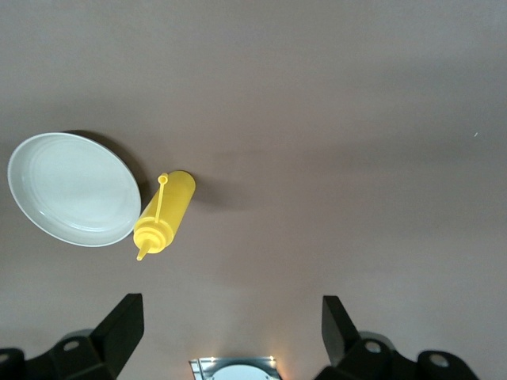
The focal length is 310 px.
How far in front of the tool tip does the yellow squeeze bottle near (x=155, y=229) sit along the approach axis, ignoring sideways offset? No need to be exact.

Approximately 18 centimetres.

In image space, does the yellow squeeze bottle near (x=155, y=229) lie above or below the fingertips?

Above.

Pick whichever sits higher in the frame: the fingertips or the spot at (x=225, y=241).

The spot at (x=225, y=241).

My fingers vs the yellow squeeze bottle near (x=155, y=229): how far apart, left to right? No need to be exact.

10 centimetres to the left.

